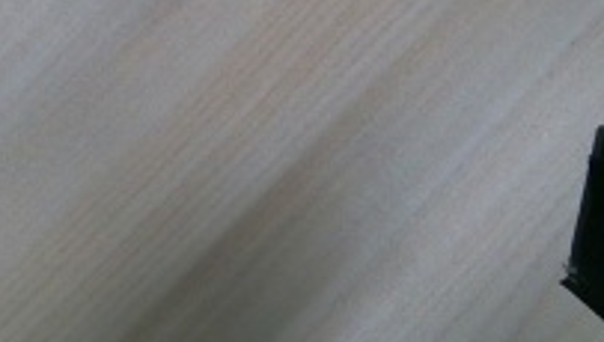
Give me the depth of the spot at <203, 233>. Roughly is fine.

Roughly 0.15 m

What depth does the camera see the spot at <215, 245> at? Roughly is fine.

Roughly 0.15 m

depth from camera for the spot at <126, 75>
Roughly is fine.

Roughly 0.15 m

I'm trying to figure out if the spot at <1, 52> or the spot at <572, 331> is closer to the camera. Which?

The spot at <1, 52>

